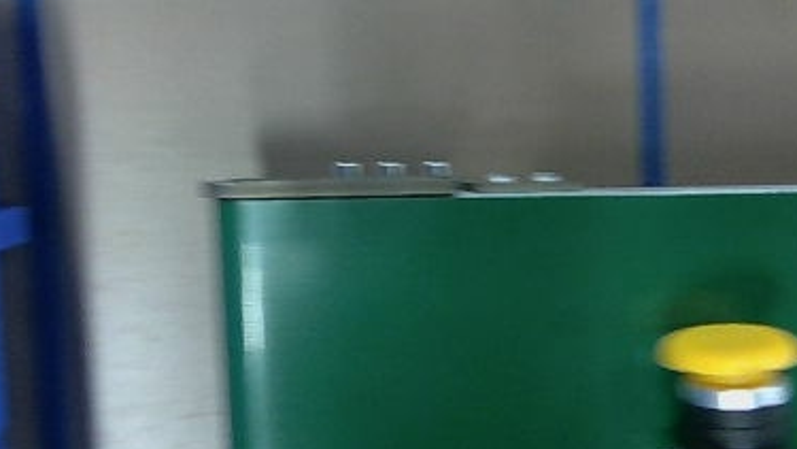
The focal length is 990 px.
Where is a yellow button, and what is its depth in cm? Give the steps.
Position in the image: (717, 354)
Endpoints: (731, 324), (731, 386)
Size in pixels = 386 - 324 = 62 px
Actual size: about 1.9 cm
Depth = focal length * actual size / size in pixels = 990 * 1.9 / 62 = 30.3 cm
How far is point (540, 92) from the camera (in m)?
0.38
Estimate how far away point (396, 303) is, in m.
0.32
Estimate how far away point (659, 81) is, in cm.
38.2
